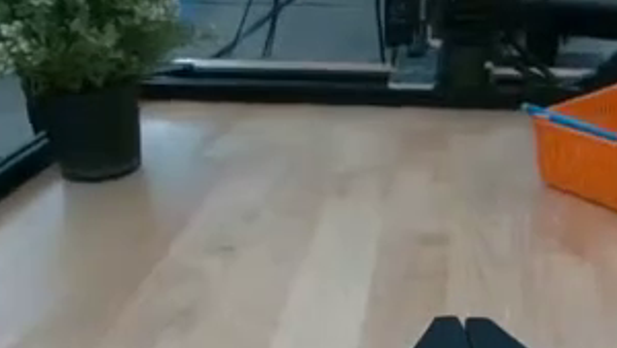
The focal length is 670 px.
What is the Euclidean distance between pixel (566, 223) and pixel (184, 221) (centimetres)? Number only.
27.9

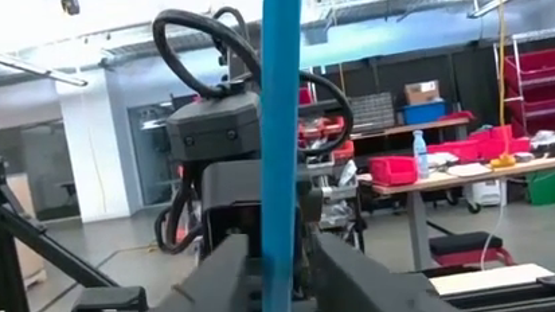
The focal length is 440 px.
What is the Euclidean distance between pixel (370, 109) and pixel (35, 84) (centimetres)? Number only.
383.1

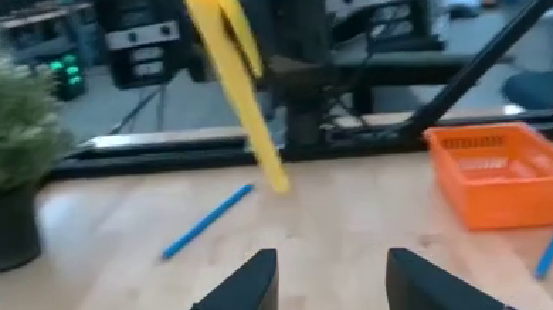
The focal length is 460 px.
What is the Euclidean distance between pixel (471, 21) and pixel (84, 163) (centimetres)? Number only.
99.2

